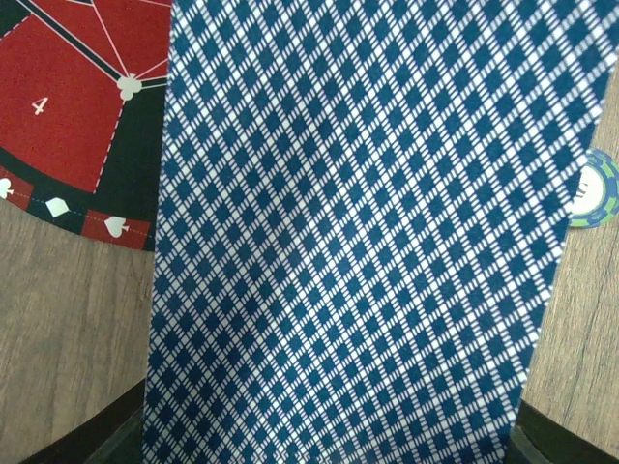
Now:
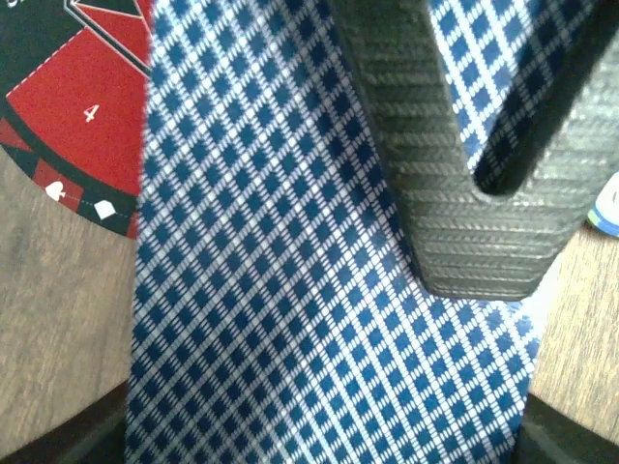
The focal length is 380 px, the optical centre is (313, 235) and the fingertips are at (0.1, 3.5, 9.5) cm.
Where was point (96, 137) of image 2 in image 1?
[46, 131]
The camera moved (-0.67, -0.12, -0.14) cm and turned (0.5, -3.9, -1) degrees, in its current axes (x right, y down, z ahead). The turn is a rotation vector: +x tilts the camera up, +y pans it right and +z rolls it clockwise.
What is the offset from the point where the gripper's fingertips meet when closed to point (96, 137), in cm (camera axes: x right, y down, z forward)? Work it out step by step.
Same point in image 1: (46, 131)
Lens distortion: small
With the camera's turn undone = (46, 131) rotated by (-0.5, 3.9, 1) degrees = (85, 135)
Parallax in x = 85 - 96 = -11 px
Pixels from centre = 85 - 313 = -228 px
Depth = (focal length × move right - pixels from centre × move ahead) / parallax = (380 × (-0.67) - (-228) × (-0.14)) / (-11) = (-254.6 - 31.92) / (-11) = -286.52 / (-11) = 26.0 cm
Right of the camera ≈ -15.0 cm
Down from the camera ≈ -6.8 cm
Offset = (right, down, depth) - fingertips = (-15.0, -6.8, 26.0) - (0.1, 3.5, 9.5) = (-15.1, -10.3, 16.5) cm
If I closed now, would that point be between the fingertips? no
